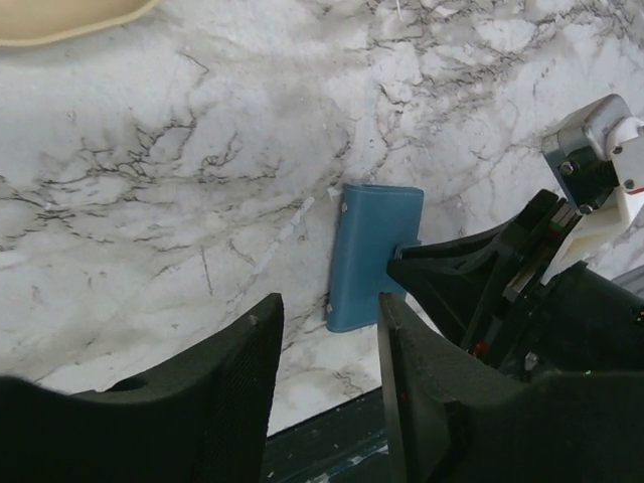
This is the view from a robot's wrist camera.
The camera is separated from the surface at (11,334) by 0.218 m.
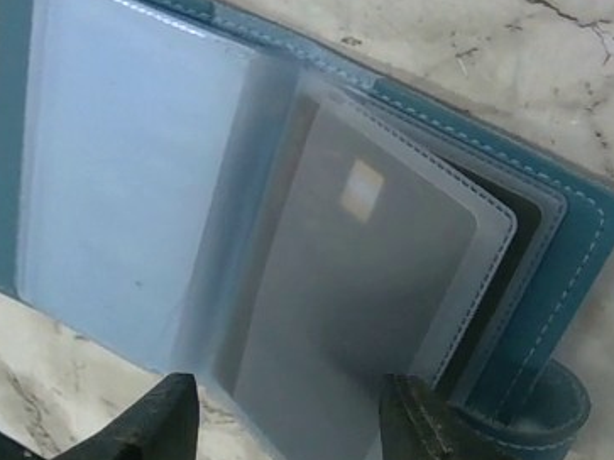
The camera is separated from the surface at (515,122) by 0.149 m.
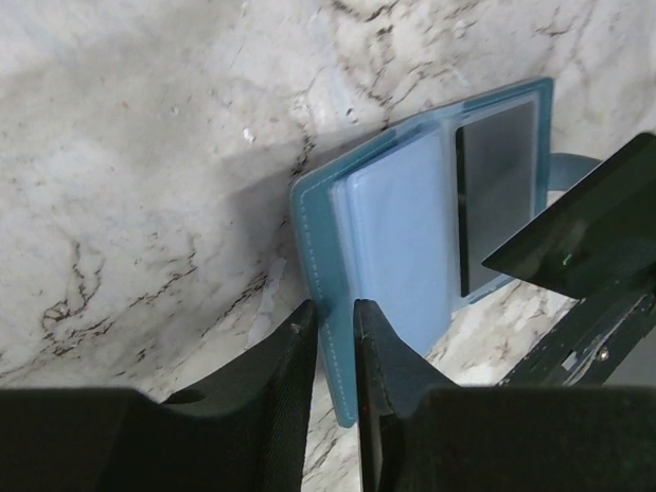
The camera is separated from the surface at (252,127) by 0.150 m.
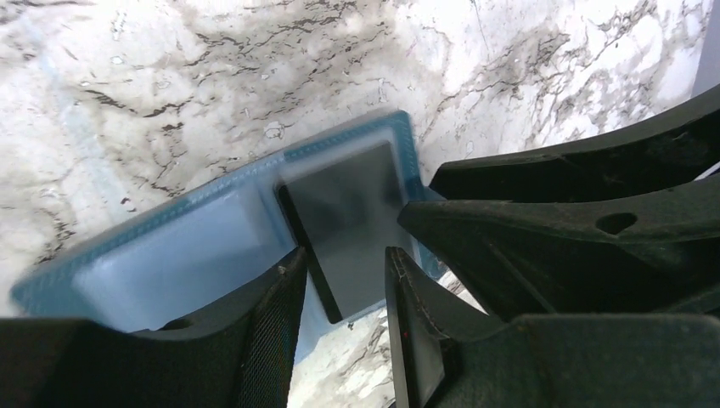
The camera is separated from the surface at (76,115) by 0.115 m.
